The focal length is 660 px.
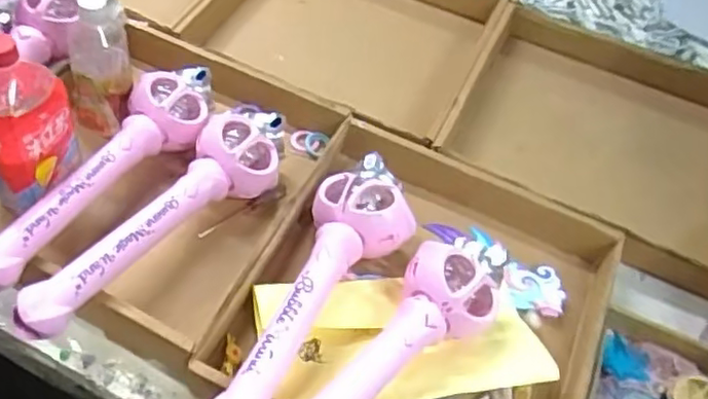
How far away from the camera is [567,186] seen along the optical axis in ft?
3.051

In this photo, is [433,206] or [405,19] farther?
[405,19]

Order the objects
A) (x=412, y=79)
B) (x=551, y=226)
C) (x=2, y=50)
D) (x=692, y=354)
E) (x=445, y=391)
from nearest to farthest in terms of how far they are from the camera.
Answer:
1. (x=2, y=50)
2. (x=445, y=391)
3. (x=692, y=354)
4. (x=551, y=226)
5. (x=412, y=79)

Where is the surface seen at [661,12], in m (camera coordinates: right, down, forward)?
(0.480, -0.294, 1.107)

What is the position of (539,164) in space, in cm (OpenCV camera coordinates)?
(24.6, -4.8, 92.2)

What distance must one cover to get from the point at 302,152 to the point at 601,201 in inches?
16.32

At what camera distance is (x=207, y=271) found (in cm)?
70.4

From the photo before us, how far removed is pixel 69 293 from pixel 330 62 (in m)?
0.559

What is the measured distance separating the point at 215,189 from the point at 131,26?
1.009 feet

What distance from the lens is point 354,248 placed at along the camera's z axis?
67.6cm

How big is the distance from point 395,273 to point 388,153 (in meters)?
0.156

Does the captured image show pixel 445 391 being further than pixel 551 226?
No

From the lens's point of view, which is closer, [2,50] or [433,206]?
[2,50]

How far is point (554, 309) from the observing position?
2.460 ft

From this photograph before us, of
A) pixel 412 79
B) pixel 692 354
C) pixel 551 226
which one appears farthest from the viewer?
pixel 412 79

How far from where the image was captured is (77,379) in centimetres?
61.7

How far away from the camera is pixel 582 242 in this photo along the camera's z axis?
2.605 ft

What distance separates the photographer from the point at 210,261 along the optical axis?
708 millimetres

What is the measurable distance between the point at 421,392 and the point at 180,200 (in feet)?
1.007

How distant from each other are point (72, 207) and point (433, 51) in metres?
0.564

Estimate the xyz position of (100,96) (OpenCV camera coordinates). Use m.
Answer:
(-0.298, -0.122, 0.747)

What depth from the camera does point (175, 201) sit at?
664 millimetres

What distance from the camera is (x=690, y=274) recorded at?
2.589 ft
